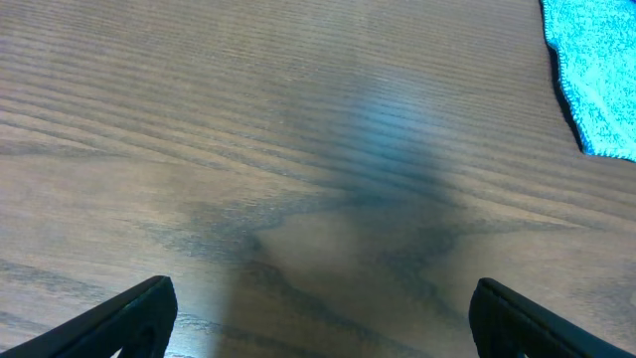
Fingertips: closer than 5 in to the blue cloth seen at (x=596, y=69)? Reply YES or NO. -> NO
